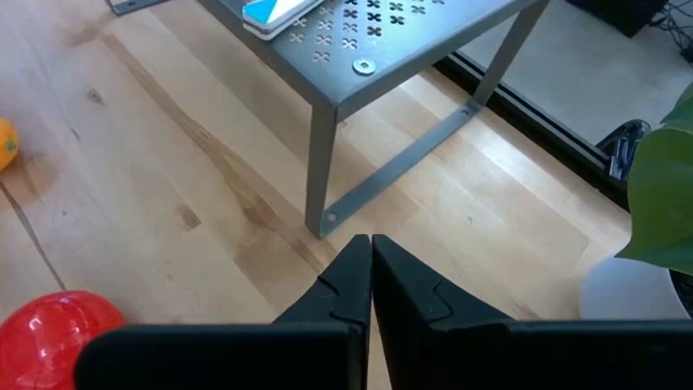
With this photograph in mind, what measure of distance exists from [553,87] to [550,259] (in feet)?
5.926

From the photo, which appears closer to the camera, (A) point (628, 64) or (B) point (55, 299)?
(B) point (55, 299)

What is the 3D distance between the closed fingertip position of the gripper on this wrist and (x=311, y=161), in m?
0.088

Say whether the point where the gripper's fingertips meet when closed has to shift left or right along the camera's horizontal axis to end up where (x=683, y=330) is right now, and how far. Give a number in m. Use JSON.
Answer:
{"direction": "right", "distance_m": 0.023}

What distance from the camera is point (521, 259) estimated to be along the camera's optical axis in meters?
0.265

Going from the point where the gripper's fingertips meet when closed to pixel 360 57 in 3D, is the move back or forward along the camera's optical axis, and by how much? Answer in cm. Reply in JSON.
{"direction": "forward", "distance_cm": 4.2}

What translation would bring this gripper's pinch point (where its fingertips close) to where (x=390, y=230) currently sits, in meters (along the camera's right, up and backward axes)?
(0.024, -0.009, -0.155)

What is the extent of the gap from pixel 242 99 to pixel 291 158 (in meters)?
0.077

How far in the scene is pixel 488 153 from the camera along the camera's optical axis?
12.43 inches

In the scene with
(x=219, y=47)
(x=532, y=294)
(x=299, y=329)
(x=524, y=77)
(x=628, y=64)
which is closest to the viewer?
(x=299, y=329)

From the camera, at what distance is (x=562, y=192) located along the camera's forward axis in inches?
11.96

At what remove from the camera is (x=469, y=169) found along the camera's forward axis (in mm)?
303

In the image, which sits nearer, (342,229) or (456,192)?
(342,229)

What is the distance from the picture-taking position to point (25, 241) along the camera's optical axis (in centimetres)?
22.5

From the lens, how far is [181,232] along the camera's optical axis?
0.243 metres

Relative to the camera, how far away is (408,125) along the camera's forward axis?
32.1 cm

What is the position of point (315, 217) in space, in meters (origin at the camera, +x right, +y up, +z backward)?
(-0.019, -0.015, -0.233)

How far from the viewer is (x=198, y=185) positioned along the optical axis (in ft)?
0.859

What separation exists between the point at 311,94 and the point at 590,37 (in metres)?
2.505

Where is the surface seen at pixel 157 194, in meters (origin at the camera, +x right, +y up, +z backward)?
(-0.135, 0.000, -0.254)

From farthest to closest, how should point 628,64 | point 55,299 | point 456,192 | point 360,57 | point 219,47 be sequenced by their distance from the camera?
1. point 628,64
2. point 219,47
3. point 456,192
4. point 55,299
5. point 360,57

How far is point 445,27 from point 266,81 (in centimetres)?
19.7

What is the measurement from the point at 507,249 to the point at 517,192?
0.188ft

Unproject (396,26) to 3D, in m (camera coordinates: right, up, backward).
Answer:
(0.025, 0.079, -0.166)

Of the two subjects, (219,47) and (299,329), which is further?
(219,47)

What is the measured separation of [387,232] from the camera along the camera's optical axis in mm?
262

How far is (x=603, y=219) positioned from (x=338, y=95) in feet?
0.910
